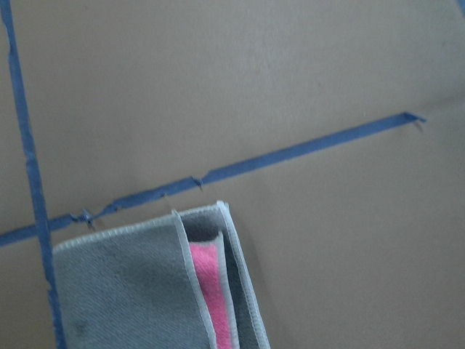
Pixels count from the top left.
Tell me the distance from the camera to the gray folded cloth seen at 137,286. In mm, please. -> 243mm
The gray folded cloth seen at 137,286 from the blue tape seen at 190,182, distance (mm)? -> 86mm
